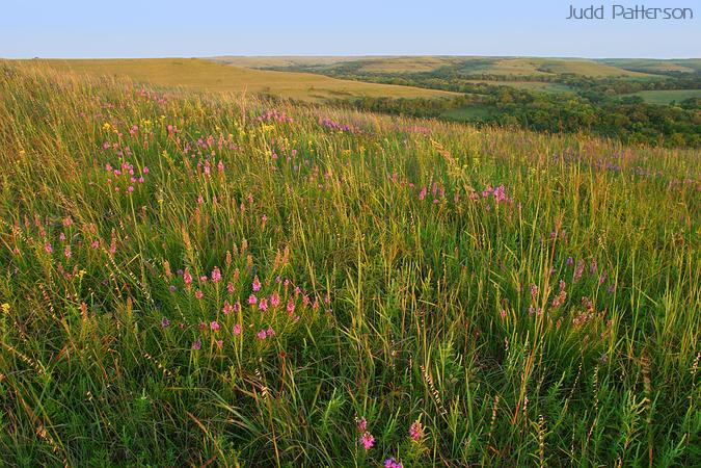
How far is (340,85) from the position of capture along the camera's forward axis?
119 feet

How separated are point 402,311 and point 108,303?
1.45 meters

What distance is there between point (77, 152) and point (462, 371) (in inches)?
152

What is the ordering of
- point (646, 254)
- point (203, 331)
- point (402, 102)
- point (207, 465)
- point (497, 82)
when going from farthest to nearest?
point (497, 82) > point (402, 102) > point (646, 254) > point (203, 331) > point (207, 465)

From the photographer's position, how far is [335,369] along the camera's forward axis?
1.83 meters

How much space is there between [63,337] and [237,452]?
1001mm

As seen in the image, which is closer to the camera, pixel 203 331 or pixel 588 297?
pixel 203 331

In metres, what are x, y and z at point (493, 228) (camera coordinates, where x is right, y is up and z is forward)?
(0.93, 0.04, 2.89)

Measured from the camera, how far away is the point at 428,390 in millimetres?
1613

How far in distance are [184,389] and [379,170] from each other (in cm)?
282

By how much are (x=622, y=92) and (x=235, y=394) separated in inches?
2246

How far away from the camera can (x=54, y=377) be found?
175 centimetres

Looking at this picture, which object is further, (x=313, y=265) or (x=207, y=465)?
(x=313, y=265)

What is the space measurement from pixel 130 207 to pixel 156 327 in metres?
1.53

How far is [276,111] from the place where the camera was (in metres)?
6.49

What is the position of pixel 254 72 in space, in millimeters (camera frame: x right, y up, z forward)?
(-8874, 14999, 41281)

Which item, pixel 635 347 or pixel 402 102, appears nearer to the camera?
pixel 635 347

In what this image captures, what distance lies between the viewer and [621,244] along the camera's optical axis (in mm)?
2707

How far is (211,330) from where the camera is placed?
69.2 inches

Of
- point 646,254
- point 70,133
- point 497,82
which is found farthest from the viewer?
point 497,82

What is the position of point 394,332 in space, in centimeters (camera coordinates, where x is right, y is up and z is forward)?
(19, -43, 193)

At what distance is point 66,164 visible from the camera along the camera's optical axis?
358cm

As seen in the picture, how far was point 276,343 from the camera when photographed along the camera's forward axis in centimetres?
181
